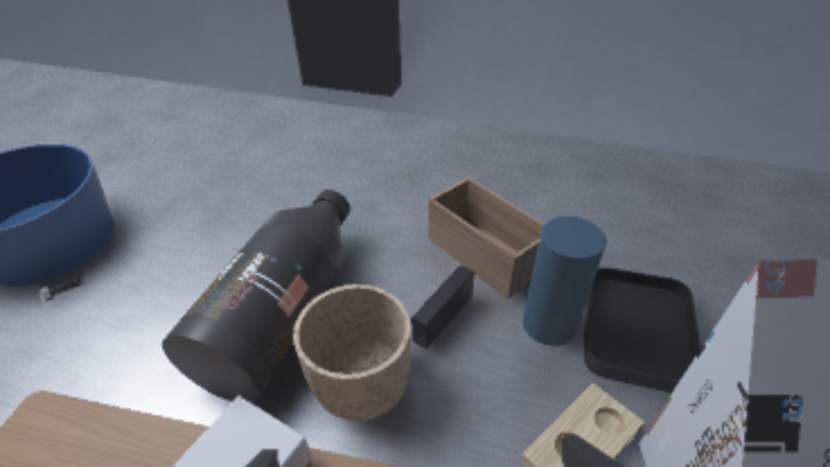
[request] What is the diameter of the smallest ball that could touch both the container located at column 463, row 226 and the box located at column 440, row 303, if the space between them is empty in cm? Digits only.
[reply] 1.8
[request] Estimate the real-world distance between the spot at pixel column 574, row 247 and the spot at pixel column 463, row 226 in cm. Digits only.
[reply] 10.5
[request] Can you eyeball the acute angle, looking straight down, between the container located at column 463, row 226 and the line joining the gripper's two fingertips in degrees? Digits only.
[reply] 54
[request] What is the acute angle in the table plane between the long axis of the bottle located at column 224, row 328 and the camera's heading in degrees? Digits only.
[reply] 20
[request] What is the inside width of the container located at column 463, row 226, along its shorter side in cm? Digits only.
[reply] 4.0
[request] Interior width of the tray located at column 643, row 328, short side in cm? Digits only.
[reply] 6.8
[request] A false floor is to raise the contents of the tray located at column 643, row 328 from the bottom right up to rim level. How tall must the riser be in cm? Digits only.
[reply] 1.1
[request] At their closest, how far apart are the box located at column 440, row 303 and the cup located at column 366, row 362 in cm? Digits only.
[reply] 1.1
